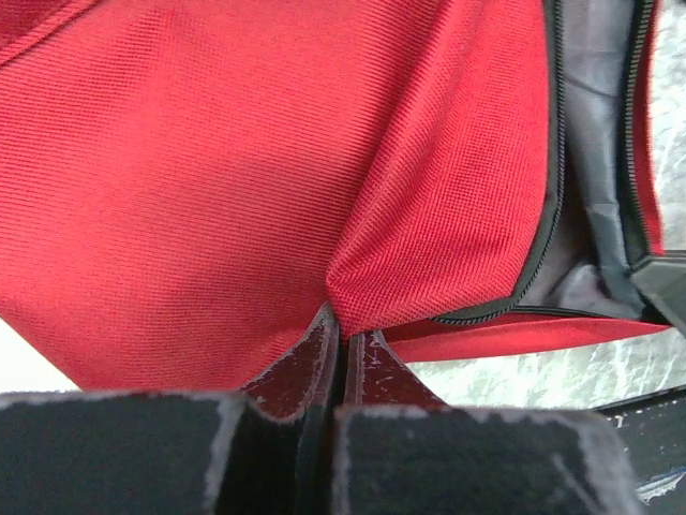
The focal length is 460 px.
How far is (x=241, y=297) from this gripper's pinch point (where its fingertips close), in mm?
50

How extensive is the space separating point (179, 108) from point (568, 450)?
16.9cm

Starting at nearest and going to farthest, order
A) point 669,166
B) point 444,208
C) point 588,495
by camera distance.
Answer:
1. point 588,495
2. point 444,208
3. point 669,166

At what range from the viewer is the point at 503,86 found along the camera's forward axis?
15.2 centimetres

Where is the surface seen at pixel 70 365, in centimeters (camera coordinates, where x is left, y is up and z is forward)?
(10.0, -4.0, 17.5)

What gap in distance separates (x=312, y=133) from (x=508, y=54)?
0.240 ft

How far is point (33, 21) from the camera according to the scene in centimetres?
16.3

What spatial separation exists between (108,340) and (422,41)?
15.4 cm

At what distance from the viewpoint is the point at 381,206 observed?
5.56 inches

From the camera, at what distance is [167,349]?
0.580 ft

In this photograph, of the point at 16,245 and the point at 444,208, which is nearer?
the point at 444,208

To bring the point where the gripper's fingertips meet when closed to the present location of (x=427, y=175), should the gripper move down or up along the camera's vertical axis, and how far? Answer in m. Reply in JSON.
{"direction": "up", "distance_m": 0.044}

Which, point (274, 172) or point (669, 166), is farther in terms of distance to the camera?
point (669, 166)

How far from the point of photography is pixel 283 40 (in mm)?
170

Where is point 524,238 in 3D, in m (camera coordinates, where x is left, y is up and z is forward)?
(-0.056, 0.006, 0.140)

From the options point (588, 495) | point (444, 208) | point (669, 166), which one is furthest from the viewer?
point (669, 166)

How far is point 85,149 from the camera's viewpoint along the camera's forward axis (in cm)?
16.5

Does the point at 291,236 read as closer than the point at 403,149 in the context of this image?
No

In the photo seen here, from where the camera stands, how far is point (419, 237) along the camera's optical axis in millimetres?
136

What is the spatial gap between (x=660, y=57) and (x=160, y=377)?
358 millimetres

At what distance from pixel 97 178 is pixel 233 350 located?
0.079 m

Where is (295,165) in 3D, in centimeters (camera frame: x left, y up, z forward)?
(1.7, 3.4, 17.1)

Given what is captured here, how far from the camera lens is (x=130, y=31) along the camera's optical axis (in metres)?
0.165

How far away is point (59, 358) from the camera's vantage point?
17.4cm

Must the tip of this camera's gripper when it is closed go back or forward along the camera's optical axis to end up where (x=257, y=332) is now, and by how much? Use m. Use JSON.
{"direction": "forward", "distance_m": 0.034}

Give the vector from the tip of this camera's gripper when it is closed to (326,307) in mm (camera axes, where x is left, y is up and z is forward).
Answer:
(8, 4, -15)

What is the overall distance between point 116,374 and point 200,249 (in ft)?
0.193
